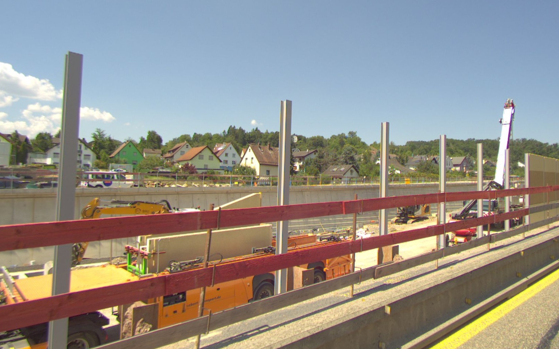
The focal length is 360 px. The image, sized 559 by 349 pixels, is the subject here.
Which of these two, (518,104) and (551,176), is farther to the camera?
(518,104)

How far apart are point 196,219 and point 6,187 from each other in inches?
1399

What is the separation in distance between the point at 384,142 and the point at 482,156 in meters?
10.0

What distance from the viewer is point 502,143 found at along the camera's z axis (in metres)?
40.8

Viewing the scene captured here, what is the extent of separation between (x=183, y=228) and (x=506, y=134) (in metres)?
41.2

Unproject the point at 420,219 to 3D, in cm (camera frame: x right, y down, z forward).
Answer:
(1871, 572, 4774)

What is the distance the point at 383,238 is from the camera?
30.0 meters

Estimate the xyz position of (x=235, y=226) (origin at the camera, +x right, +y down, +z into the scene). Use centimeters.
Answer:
(-170, 195, 1424)

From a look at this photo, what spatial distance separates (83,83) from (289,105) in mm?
4910

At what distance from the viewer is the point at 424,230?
3431cm

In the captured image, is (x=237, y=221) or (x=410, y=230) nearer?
(x=237, y=221)

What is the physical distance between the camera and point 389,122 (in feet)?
42.6

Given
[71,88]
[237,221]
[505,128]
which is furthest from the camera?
[505,128]

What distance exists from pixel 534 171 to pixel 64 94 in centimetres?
3077

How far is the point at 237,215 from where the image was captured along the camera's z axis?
1432cm

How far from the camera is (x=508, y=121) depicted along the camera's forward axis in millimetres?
41407

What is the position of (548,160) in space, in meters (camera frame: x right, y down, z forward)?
(22.63, -1.18, 29.97)

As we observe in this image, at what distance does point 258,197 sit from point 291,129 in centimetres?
587

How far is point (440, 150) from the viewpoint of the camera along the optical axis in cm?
1627

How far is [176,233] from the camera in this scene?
1261 cm

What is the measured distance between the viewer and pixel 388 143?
42.6 ft

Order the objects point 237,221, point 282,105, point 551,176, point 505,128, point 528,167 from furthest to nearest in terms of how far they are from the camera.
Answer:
point 505,128, point 551,176, point 528,167, point 237,221, point 282,105
